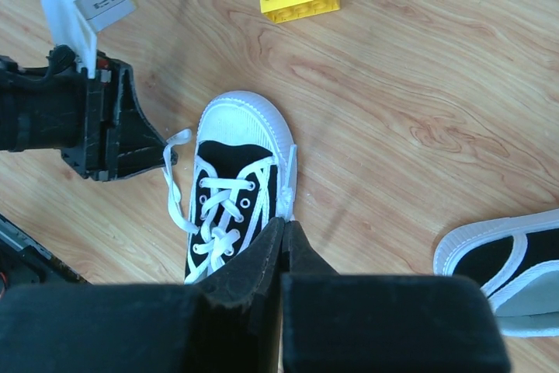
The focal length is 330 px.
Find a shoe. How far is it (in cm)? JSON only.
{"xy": [546, 259], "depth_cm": 21.6}
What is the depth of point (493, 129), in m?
0.276
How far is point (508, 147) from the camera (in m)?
0.275
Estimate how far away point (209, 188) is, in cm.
29.8
